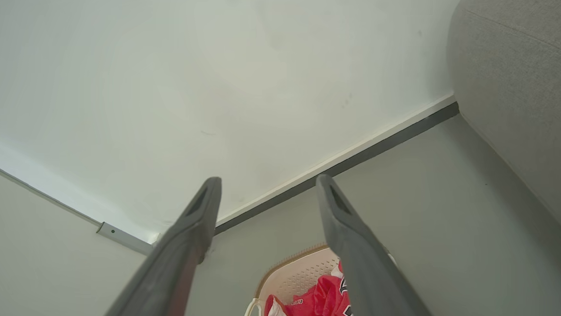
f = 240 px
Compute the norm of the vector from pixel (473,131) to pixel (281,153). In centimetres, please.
47.2
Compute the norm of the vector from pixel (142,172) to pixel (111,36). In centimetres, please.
40.4
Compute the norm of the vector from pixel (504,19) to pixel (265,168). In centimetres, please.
58.7
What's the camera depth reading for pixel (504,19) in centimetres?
28.2
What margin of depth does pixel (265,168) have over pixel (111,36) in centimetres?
22.2
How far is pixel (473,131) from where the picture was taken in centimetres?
54.7
